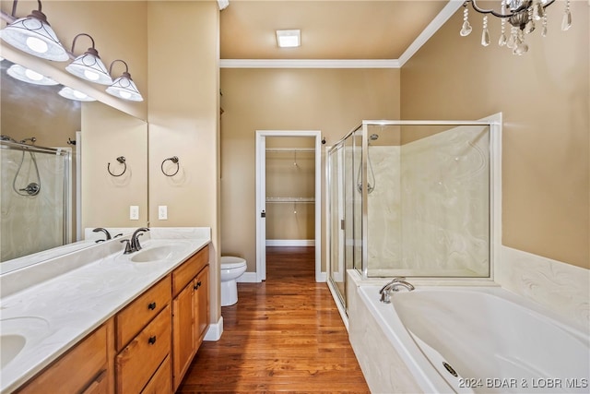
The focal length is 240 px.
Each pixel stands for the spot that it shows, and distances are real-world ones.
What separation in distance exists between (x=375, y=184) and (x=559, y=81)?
4.81 ft

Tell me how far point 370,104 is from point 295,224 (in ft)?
9.33

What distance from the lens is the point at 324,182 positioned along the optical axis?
312cm

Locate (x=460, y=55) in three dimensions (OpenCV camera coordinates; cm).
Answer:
(140, -119, 200)

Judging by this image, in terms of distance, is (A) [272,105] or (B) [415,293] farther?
(A) [272,105]

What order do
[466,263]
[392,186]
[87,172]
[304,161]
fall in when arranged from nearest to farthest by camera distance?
1. [87,172]
2. [466,263]
3. [392,186]
4. [304,161]

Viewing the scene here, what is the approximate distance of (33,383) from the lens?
22.7 inches

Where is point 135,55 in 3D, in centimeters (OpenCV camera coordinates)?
(-124, -110, 185)

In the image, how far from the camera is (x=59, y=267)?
122 centimetres

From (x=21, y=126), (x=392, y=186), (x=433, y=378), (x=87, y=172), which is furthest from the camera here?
(x=392, y=186)

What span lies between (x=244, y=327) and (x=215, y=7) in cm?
277

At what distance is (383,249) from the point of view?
7.93 feet

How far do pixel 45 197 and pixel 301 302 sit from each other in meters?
2.25

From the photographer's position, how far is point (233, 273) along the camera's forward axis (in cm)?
246

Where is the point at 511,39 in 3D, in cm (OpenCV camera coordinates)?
(95, -70, 105)

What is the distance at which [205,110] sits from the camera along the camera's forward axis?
1976mm

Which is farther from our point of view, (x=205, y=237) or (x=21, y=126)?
(x=205, y=237)

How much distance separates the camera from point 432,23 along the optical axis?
2.32m

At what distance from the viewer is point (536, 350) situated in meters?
1.22

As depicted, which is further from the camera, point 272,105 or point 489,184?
point 272,105

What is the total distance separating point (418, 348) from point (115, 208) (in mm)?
2041

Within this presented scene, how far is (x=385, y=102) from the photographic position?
10.3 ft

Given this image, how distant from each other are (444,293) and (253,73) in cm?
313
